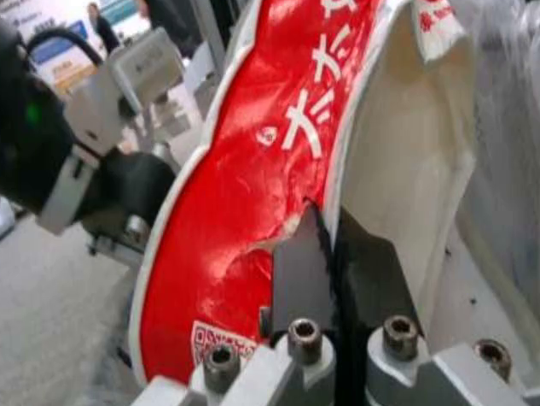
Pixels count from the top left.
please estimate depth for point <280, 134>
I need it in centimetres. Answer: Roughly 16.1cm
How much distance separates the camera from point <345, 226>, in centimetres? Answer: Roughly 12.4cm
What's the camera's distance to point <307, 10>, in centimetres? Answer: Roughly 17.3cm
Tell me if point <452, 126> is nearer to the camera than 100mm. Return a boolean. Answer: False
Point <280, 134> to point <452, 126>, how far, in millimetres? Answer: Roughly 74mm
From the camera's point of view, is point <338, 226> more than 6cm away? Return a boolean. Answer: True
